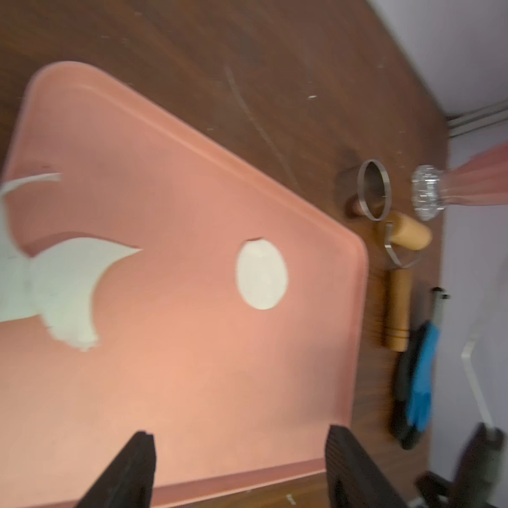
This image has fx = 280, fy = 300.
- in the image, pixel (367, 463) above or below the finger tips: below
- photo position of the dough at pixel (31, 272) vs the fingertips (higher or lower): higher
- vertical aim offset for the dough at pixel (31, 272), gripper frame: 0.01 meters up
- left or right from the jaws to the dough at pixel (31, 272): left
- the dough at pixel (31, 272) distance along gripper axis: 0.09 meters
